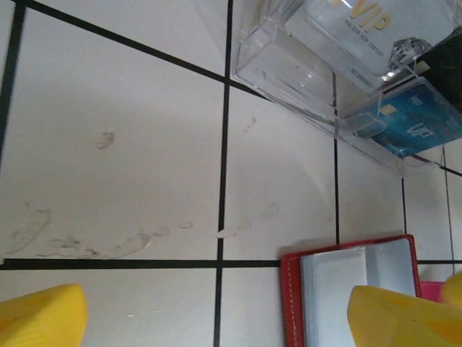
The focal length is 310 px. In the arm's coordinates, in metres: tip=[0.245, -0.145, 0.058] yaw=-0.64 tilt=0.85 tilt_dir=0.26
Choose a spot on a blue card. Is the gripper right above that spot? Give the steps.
Blue card: at (421, 120)
Spot straight below the gripper: (148, 282)
Offset right in the image ~ 0.186 m
Offset up in the image ~ 0.104 m
Image right, in the arm's axes = (cos(yaw), sin(yaw)) = (cos(-0.64), sin(-0.64)) = (0.802, -0.597)
Image up, in the arm's axes = (-sin(yaw), cos(yaw)) = (0.597, 0.802)
Move = offset right * image right + offset up * image up = 0.186 * (0.802, -0.597) + 0.104 * (0.597, 0.802) = (0.211, -0.028) m
New position = tip + move = (0.245, -0.145) + (0.211, -0.028) = (0.456, -0.173) m
Distance to move = sqrt(0.211**2 + (-0.028)**2) = 0.213 m
Lined up (within 0.02 m)? 0.213 >= 0.02, so no
